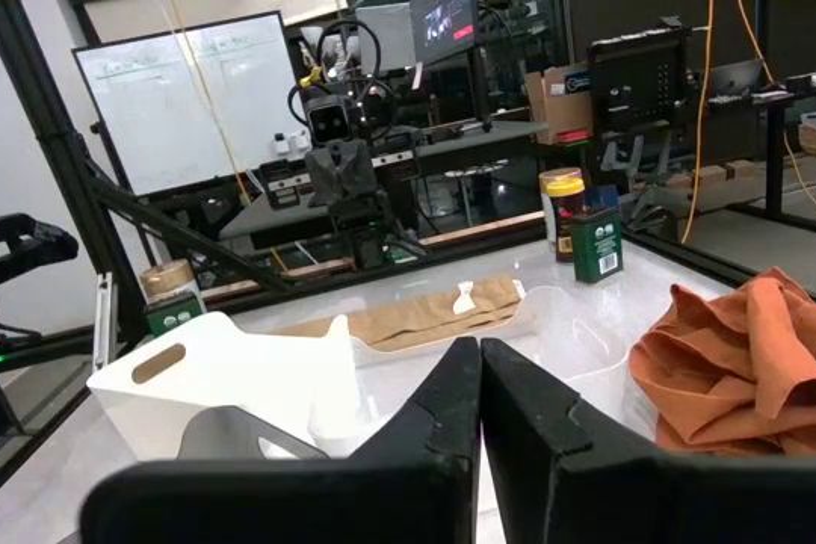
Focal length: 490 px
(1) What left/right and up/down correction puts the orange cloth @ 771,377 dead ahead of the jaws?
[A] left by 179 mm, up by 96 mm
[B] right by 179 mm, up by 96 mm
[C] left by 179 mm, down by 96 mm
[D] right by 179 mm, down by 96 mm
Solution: D
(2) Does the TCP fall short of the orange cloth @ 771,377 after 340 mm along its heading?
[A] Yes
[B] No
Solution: B
